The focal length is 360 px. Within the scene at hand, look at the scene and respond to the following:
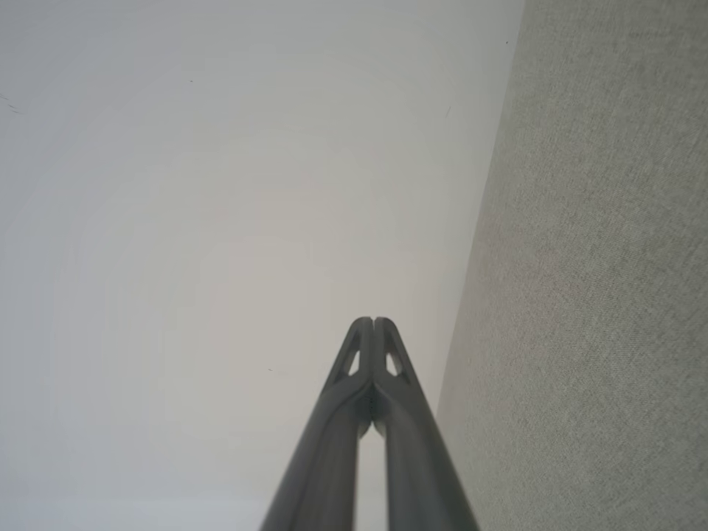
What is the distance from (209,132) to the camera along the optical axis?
468mm

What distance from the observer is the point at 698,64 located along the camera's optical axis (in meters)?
0.12

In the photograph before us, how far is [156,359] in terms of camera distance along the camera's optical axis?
591mm

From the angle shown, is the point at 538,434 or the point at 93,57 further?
the point at 93,57

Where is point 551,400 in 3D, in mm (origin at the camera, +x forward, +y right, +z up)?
(221, 123, -84)

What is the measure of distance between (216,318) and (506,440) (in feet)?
1.43

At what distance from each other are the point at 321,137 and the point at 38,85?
0.34 metres

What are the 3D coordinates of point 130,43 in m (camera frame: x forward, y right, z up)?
(0.425, -0.261, 0.260)

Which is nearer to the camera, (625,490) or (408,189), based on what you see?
(625,490)

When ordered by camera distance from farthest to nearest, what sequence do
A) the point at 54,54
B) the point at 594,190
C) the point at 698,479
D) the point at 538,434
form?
the point at 54,54 > the point at 538,434 > the point at 594,190 > the point at 698,479

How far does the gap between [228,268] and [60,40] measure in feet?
1.10

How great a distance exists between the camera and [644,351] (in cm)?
14.9

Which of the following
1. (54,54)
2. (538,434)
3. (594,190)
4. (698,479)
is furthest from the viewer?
(54,54)

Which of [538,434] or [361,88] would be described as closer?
[538,434]

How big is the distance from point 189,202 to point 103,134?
0.13 metres

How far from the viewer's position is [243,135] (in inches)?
18.56

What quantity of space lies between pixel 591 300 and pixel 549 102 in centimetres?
13.4

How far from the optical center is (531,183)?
0.25m

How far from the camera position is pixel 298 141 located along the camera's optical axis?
1.567 ft

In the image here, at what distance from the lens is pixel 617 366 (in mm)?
164

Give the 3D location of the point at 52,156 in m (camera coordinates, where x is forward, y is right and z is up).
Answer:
(0.468, -0.385, 0.139)

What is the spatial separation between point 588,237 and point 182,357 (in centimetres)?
59.2

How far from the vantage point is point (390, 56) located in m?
0.44
